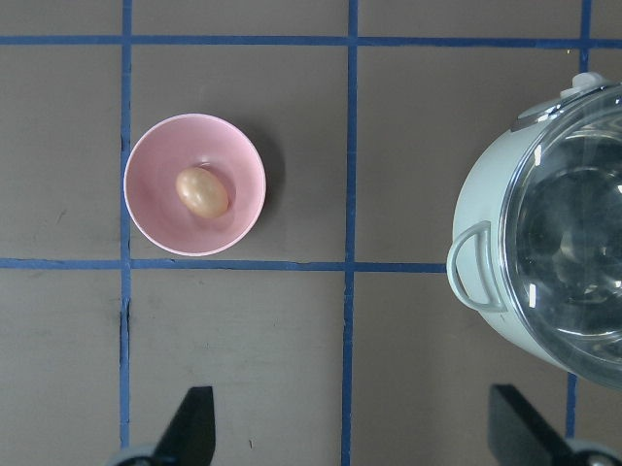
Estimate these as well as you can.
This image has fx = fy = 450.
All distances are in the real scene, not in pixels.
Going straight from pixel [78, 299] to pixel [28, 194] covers 125 mm.
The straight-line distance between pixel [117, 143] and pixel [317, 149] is 214 mm.
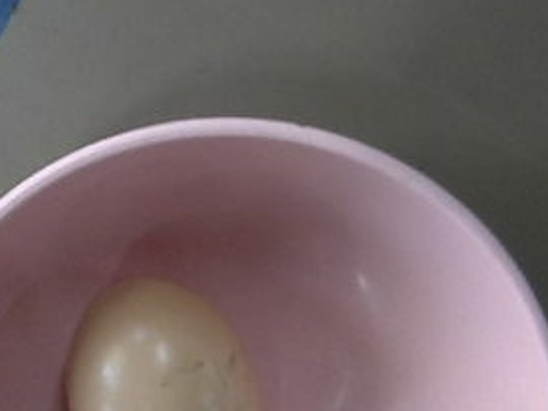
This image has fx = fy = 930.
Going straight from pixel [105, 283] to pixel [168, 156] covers 57 mm.
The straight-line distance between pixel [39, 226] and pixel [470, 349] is 95 mm.
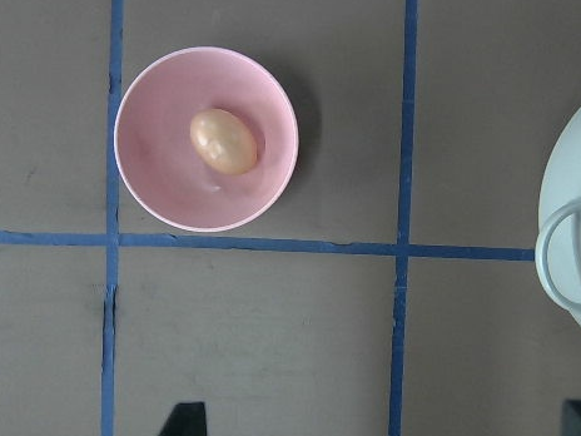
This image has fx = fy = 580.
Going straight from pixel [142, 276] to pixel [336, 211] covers 170 mm.
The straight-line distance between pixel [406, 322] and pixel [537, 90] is 217 mm.
